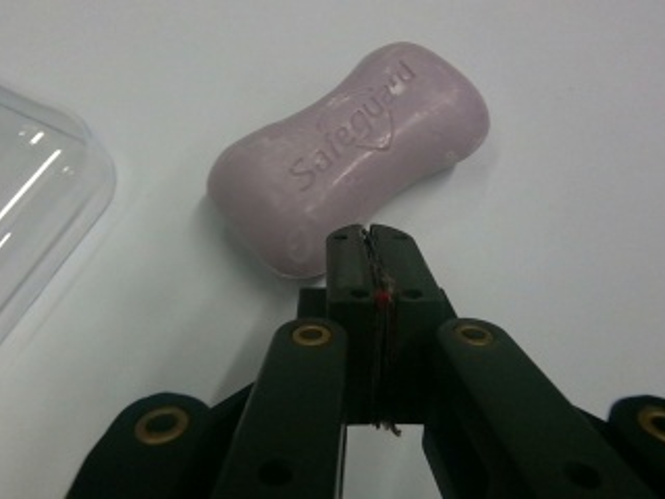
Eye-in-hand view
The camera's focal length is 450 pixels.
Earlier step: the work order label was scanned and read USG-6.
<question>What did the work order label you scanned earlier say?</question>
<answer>It said USG-6.</answer>
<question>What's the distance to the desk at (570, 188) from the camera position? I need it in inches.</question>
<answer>6.5 inches</answer>
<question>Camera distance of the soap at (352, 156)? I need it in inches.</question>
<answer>5.1 inches</answer>
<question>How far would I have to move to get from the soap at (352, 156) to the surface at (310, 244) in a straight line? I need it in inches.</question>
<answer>1.1 inches</answer>
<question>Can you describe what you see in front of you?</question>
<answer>A pale purple bar of soap with curved sides and lettering pressed into it lies on a plain white surface. Part of a clear plastic object shows at the left edge. My dark gripper, with brass-coloured rings at its joints, reaches up from the bottom of the view with its jaws closed.</answer>
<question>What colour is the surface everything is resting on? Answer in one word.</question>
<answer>White</answer>
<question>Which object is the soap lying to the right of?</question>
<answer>The soap is to the right of the clear plastic object.</answer>
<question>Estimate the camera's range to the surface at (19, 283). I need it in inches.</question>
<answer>5.7 inches</answer>
